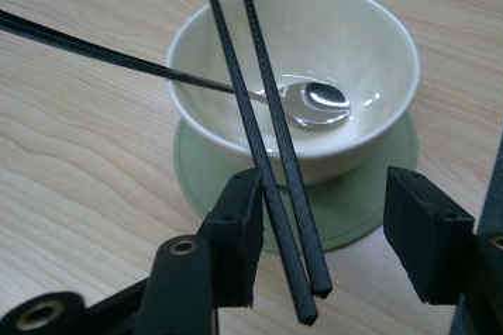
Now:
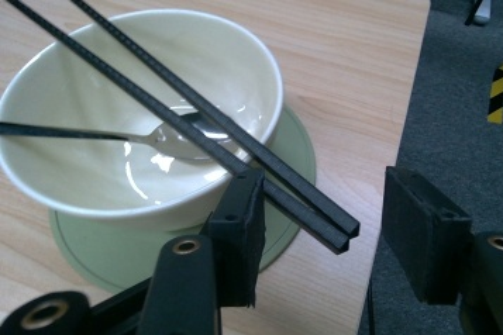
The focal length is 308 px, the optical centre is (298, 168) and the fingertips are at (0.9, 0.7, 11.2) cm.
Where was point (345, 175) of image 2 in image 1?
[446, 158]
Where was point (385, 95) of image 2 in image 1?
[487, 85]
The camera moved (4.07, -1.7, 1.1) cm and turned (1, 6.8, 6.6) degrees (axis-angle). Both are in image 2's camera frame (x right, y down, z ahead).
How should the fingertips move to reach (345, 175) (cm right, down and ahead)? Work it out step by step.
Match in image 1: (446, 158)
Lens distortion: small
Without the rotation = (446, 158) rotated by (-1, -6.8, -6.6) degrees = (402, 150)
Parallax in x = 402 - 345 = 57 px
Pixels from centre = 402 - 298 = 104 px
Depth = (focal length × move right - pixels from centre × move ahead) / parallax = (308 × 4.07 - 104 × 1.1) / 57 = (1253.56 - 114.4) / 57 = 1139.16 / 57 = 20.0 cm
Right of the camera = (x - centre x) × depth / focal length = (345 - 298) × 20.0 / 308 = 3.1 cm
Down from the camera = (y - centre y) × depth / focal length = (175 - 168) × 20.0 / 308 = 0.5 cm
Offset = (right, down, depth) - fingertips = (3.1, 0.5, 20.0) - (0.9, 0.7, 11.2) = (2.2, -0.2, 8.8) cm
Between the fingers? no
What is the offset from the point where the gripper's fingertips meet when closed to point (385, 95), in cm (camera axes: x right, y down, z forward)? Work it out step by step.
Match in image 1: (487, 85)
Lens distortion: small
Without the rotation = (487, 85) rotated by (-1, -6.8, -6.6) degrees = (430, 78)
Parallax in x = 430 - 385 = 45 px
Pixels from centre = 430 - 298 = 132 px
Depth = (focal length × move right - pixels from centre × move ahead) / parallax = (308 × 4.07 - 132 × 1.1) / 45 = (1253.56 - 145.2) / 45 = 1108.36 / 45 = 24.6 cm
Right of the camera = (x - centre x) × depth / focal length = (385 - 298) × 24.6 / 308 = 6.9 cm
Down from the camera = (y - centre y) × depth / focal length = (95 - 168) × 24.6 / 308 = -5.8 cm
Offset = (right, down, depth) - fingertips = (6.9, -5.8, 24.6) - (0.9, 0.7, 11.2) = (6.0, -6.5, 13.4) cm
Between the fingers? no
